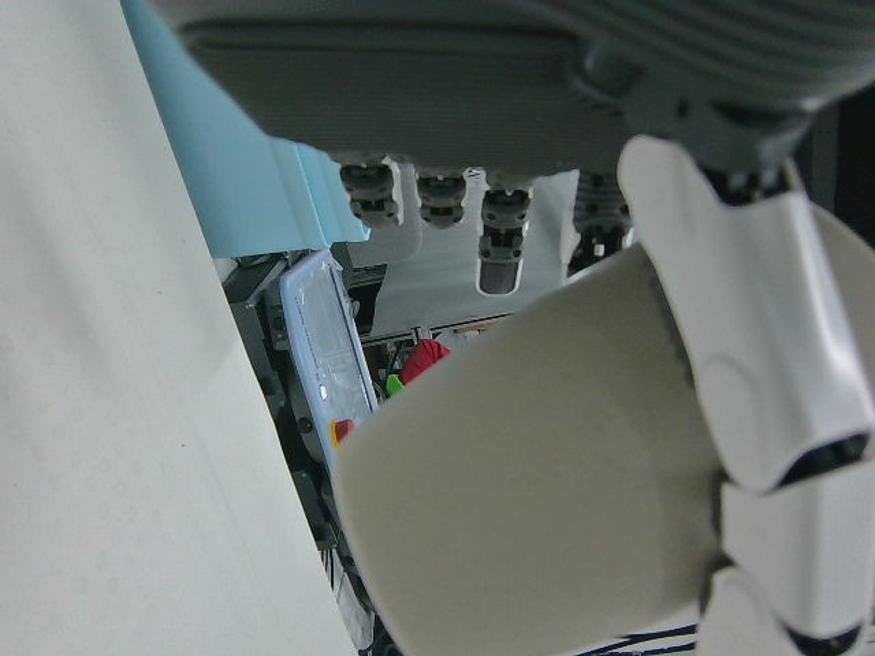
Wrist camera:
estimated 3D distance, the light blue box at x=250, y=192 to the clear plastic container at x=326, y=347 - 9.8 inches
